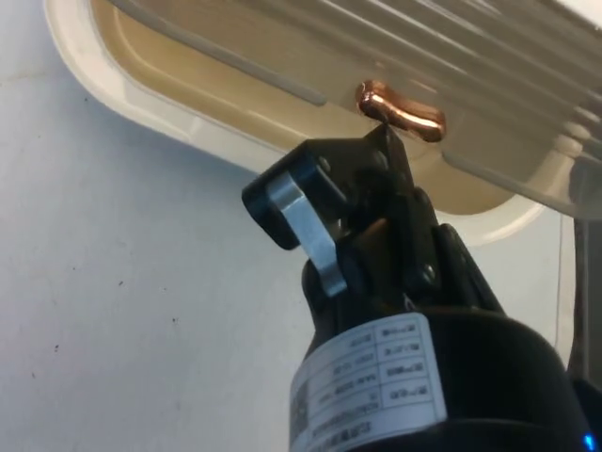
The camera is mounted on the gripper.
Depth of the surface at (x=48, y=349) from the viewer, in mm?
Around 500 millimetres
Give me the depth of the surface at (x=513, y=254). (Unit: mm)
Around 574 millimetres
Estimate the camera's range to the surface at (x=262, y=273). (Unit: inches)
Around 20.6 inches
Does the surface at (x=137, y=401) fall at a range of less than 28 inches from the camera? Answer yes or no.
Yes
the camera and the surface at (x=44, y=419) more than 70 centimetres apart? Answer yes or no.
No
